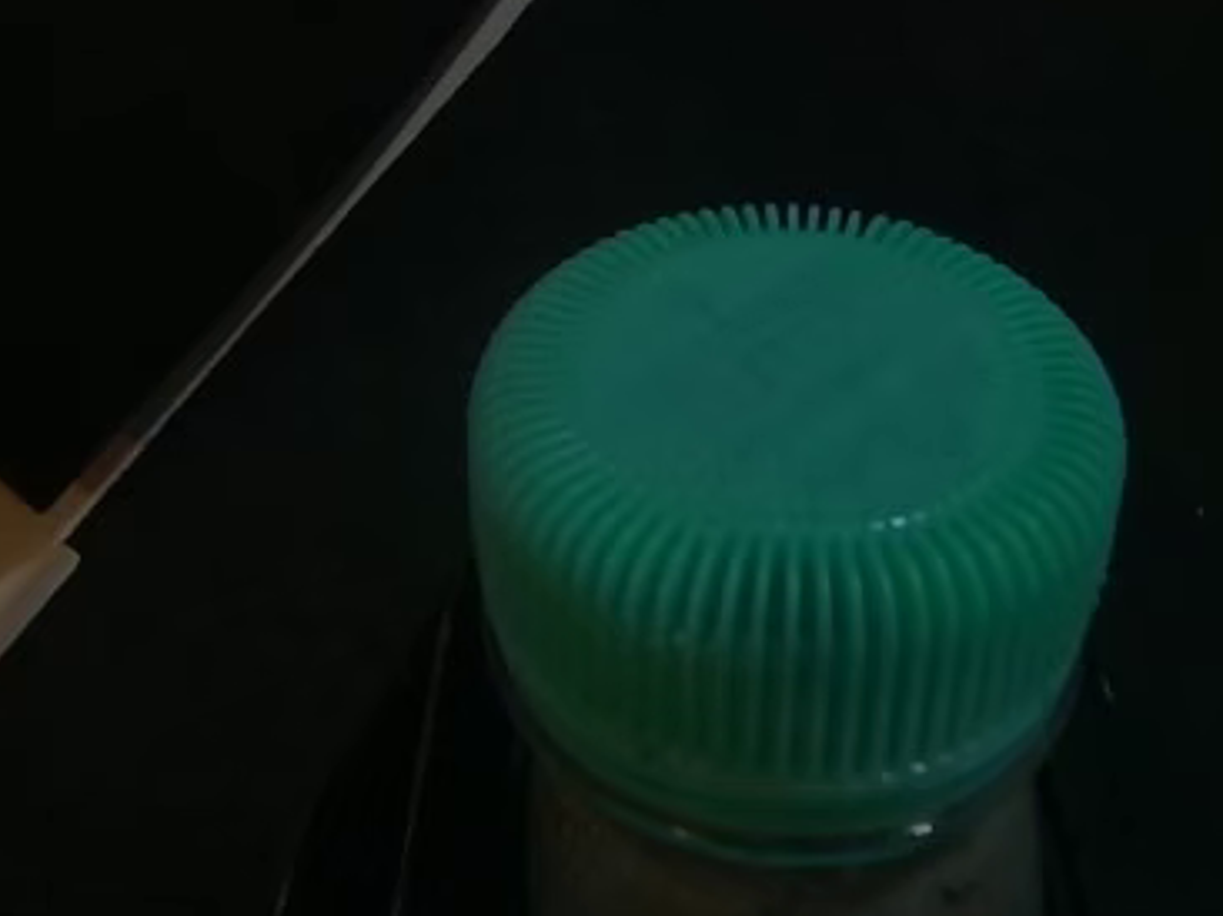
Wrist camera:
The width of the green ribbed cap near (796, 456) is 3.1cm.
The green ribbed cap near (796, 456) is at a depth of 6.5cm.
